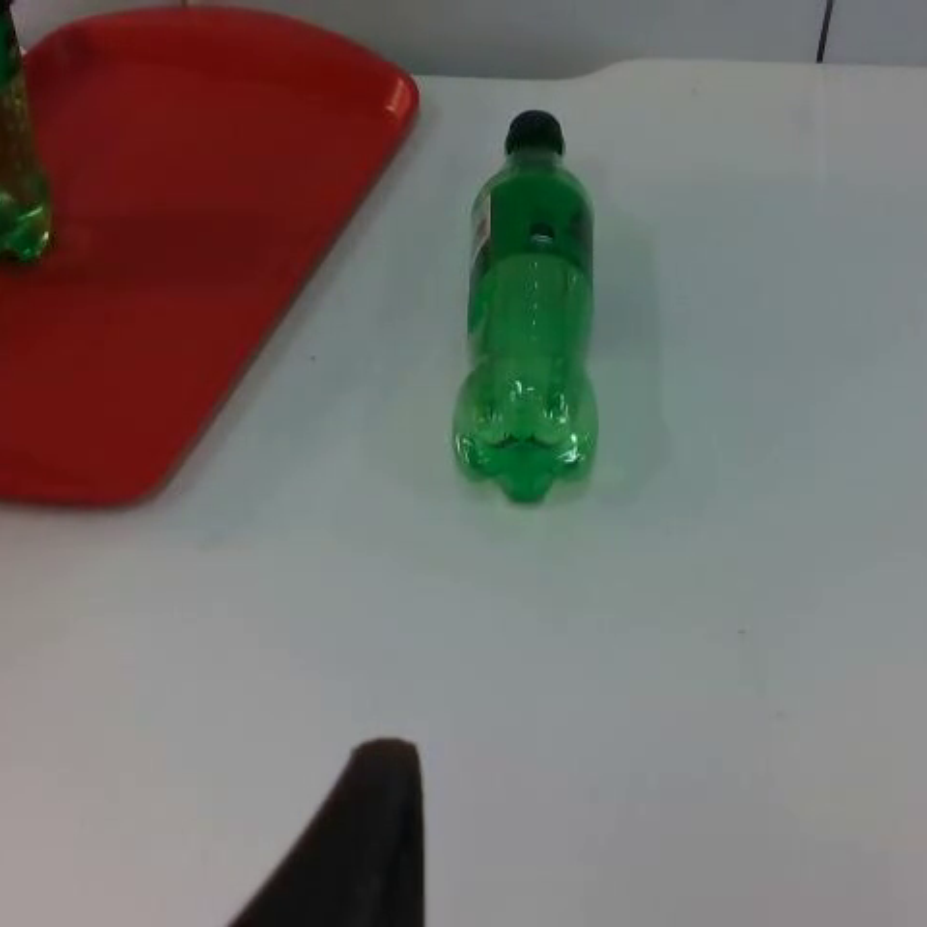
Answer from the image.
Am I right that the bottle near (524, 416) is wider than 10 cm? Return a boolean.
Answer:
False
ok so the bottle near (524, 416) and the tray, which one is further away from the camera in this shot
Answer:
The tray is more distant.
